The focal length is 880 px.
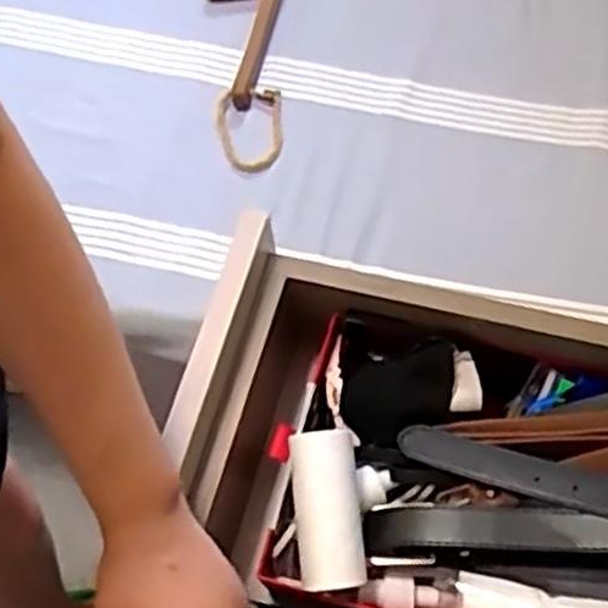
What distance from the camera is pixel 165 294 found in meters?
0.880

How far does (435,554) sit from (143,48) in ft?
2.241

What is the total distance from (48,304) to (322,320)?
254 millimetres

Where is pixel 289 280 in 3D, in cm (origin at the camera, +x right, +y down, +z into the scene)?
(-1.0, -1.6, 62.4)

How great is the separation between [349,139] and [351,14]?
217 mm

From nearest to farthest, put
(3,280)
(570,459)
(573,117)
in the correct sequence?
(3,280), (570,459), (573,117)

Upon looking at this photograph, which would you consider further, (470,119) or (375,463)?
(470,119)

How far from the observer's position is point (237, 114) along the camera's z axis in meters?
0.947

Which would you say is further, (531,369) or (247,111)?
(247,111)

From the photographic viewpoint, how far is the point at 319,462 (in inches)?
22.48

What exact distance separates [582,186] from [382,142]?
215 millimetres

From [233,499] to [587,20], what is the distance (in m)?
0.687

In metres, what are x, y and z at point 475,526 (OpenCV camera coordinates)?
(0.109, 0.142, 0.553)

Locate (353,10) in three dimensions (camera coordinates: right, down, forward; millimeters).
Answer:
(60, -353, 1083)

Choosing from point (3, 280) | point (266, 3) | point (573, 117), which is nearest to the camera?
point (3, 280)

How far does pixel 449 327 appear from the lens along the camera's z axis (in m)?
0.617

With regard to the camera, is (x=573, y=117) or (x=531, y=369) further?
(x=573, y=117)

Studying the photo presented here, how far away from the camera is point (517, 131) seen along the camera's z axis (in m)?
0.930

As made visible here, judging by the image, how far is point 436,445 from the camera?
1.940 ft

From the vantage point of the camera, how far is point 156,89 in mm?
986

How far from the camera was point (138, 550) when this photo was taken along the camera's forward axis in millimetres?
472

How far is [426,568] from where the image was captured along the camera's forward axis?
581mm

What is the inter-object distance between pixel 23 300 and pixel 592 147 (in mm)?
652
